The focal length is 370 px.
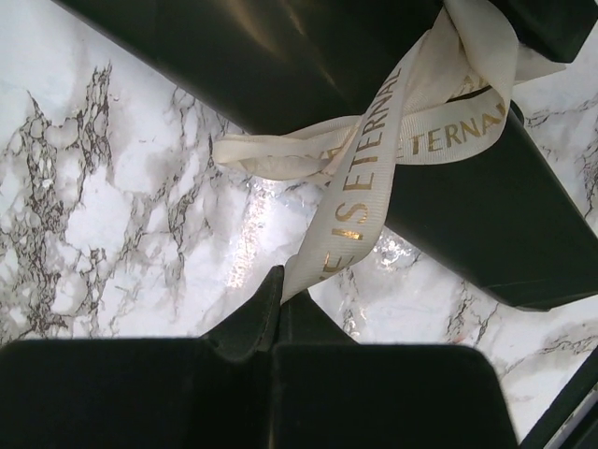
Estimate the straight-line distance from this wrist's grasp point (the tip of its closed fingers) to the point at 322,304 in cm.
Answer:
11.9

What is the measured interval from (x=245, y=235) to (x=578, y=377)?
26.6 centimetres

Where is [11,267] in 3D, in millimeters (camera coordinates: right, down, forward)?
(-214, 29, 267)

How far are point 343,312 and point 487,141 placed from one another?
0.152 m

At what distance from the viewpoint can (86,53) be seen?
0.730ft

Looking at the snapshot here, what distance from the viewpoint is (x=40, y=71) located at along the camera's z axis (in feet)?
0.744

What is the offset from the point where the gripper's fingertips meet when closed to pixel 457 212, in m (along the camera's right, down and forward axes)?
(0.089, -0.027, 0.045)

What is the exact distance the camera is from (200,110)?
22.9cm

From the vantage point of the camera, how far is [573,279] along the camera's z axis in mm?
211

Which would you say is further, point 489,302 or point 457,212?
point 489,302

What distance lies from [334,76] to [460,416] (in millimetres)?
153

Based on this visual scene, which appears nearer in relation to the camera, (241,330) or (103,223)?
(241,330)

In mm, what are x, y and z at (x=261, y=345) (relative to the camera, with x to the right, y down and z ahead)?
(-8, 23, 74)

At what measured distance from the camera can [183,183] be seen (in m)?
0.242

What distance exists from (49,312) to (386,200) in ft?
0.935

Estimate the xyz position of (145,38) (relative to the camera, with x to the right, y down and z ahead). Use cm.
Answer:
(-6.8, -8.3, 15.8)

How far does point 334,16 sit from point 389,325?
19.9 centimetres

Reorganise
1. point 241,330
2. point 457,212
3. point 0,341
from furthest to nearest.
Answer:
point 0,341 > point 457,212 > point 241,330

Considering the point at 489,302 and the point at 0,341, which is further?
the point at 0,341

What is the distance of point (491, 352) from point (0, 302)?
37.0cm

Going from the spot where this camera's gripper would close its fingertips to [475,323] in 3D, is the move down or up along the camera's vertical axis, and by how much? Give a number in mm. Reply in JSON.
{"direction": "down", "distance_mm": 48}

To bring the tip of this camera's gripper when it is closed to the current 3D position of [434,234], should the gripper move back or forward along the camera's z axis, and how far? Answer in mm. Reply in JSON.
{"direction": "forward", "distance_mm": 56}

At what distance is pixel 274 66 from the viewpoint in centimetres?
15.8

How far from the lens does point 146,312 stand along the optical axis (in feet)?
0.891

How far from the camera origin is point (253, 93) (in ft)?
0.544

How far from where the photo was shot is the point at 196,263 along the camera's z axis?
10.15 inches

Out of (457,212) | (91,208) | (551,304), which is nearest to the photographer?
(457,212)
